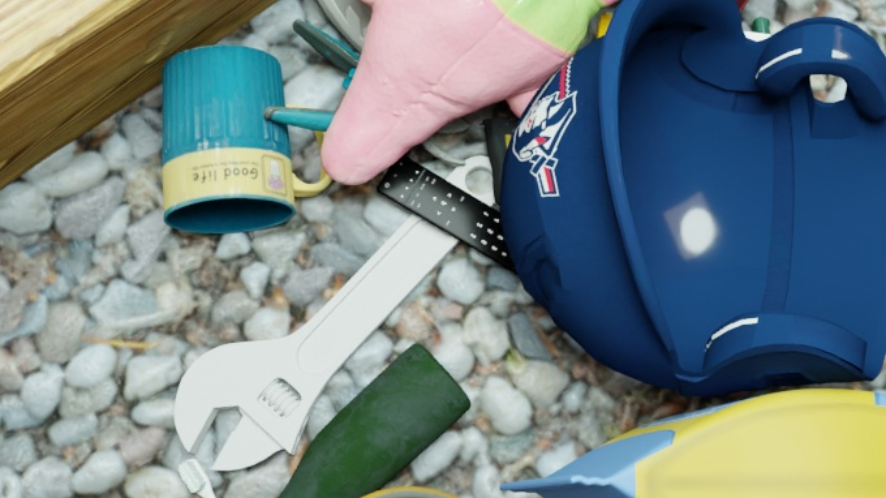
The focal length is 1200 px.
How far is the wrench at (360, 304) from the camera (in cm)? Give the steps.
Edges: (177, 434), (492, 201)
Physical size across the view ≈ 26.0 cm
Size in pixels = √((492 - 177)² + (434 - 201)²) = 392 px
Depth = focal length × physical size / size in pixels = 1200 × 26.0 / 392 = 79.6 cm
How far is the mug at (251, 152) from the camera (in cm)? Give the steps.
Edges: (237, 45), (237, 233)
Physical size across the view ≈ 12.5 cm
Size in pixels = 233 - 45 = 188 px
Depth = focal length × physical size / size in pixels = 1200 × 12.5 / 188 = 79.8 cm
